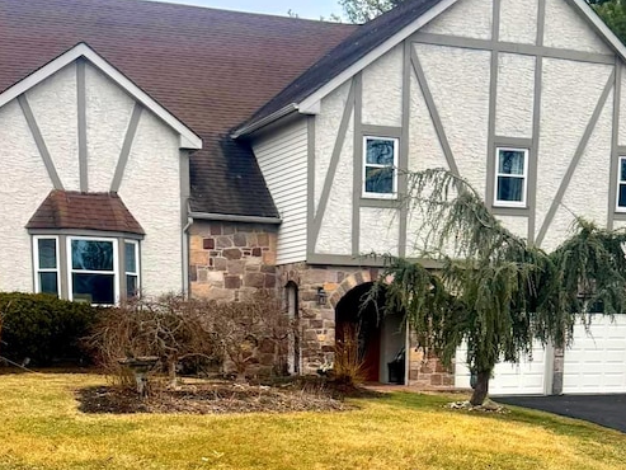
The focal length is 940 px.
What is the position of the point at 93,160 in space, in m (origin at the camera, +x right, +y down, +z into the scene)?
(-3.90, -1.32, 16.60)

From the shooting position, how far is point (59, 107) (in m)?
16.3

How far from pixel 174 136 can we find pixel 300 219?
2762 millimetres

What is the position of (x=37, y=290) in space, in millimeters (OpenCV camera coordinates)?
(-4688, 932, 16045)

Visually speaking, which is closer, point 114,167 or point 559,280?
point 559,280

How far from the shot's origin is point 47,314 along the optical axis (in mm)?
14375

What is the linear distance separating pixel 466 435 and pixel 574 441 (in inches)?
57.9

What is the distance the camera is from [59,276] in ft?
52.6

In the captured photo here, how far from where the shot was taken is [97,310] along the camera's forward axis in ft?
49.7

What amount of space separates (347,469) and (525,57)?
1111 cm

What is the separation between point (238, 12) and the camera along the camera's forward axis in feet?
75.7

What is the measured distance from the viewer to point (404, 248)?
56.9 feet

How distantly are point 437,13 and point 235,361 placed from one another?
7.34m

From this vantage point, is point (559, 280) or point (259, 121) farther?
point (259, 121)

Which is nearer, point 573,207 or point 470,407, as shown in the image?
point 470,407

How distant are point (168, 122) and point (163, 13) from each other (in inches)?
243

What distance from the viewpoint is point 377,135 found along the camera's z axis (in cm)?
1696

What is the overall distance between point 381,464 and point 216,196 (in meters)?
9.14

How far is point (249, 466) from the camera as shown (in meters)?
8.84

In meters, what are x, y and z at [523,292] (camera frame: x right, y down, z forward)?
(2.90, 0.79, 13.10)

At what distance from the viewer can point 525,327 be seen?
13.3 m
